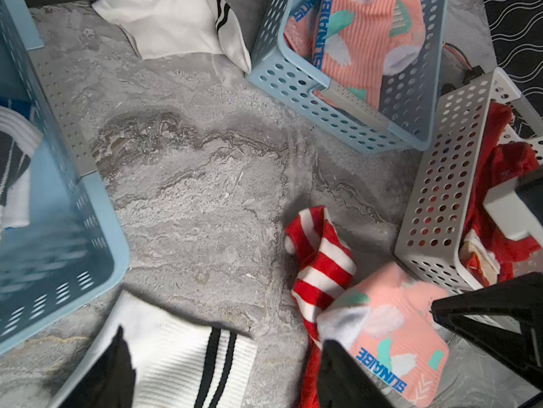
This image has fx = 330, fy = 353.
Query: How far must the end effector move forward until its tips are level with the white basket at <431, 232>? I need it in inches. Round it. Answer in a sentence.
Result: I'd say 10 inches.
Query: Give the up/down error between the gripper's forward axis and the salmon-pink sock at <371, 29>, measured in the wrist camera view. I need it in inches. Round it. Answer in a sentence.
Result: That's 2 inches up, gripper frame.
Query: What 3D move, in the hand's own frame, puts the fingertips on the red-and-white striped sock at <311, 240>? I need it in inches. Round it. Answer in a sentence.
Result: Using the gripper's own axes, the move from the fingertips to the red-and-white striped sock at <311, 240> is 4 inches to the right, 5 inches down and 9 inches forward.
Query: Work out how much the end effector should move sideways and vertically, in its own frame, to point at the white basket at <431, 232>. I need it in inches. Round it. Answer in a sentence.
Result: To center the white basket at <431, 232> on the tool axis, the gripper moves 9 inches to the right and 6 inches down.
